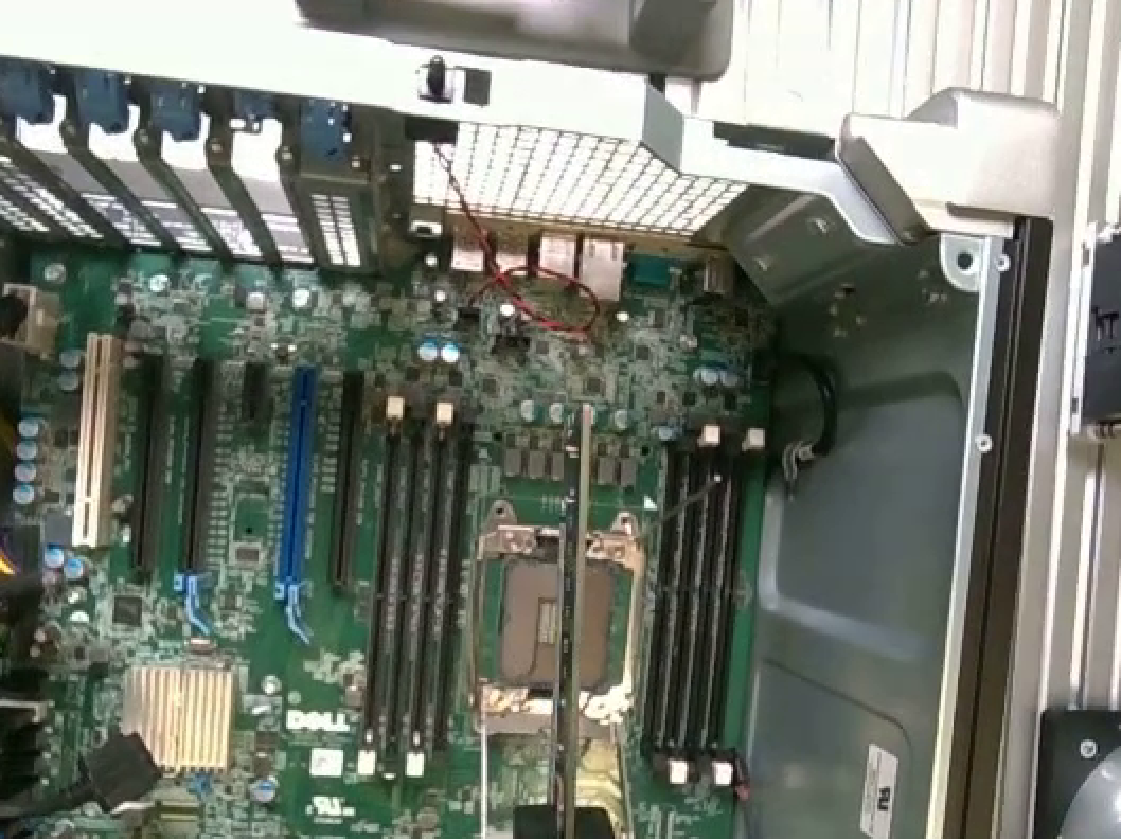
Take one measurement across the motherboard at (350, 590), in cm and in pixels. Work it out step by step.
Physical size ≈ 29.9 cm
Edge pixels: (66, 588), (752, 594)
Size in the image = √((752 - 66)² + (594 - 588)²) = 686 px
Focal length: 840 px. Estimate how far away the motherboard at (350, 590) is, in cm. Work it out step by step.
Distance = focal length × physical size / size in the image = 840 × 29.9 / 686 = 36.6 cm
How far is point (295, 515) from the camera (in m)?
0.347
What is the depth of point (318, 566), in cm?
35.9
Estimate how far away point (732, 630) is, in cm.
37.7
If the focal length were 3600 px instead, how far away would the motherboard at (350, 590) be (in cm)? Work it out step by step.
Distance = focal length × physical size / size in the image = 3600 × 29.9 / 686 = 156.9 cm
